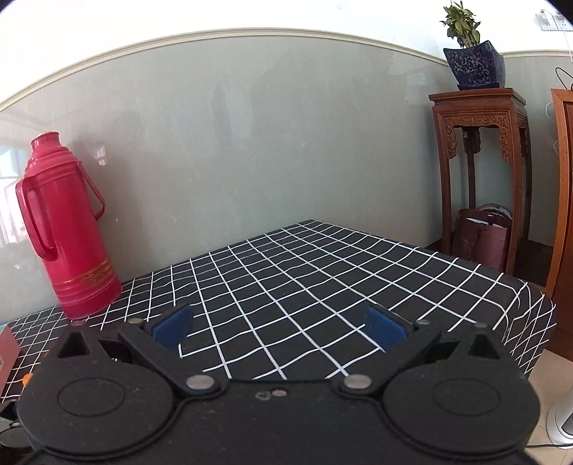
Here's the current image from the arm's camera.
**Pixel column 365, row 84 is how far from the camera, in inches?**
27.6 in

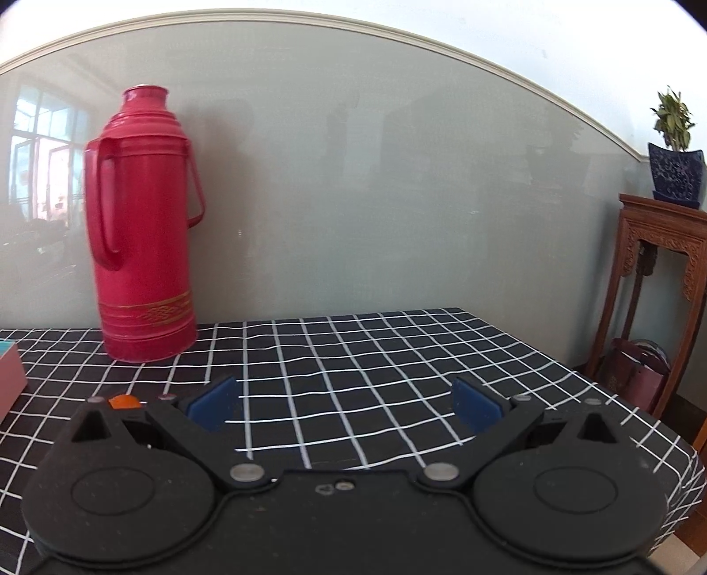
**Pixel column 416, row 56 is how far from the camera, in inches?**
19.3 in

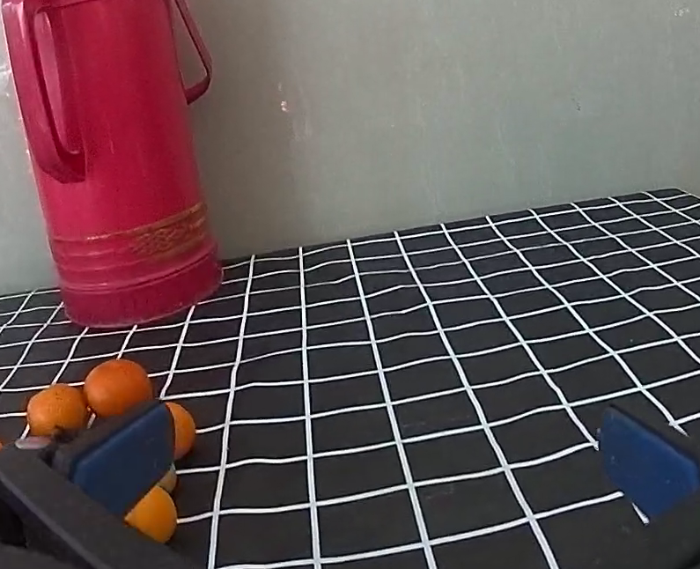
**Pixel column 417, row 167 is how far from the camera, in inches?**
25.3 in

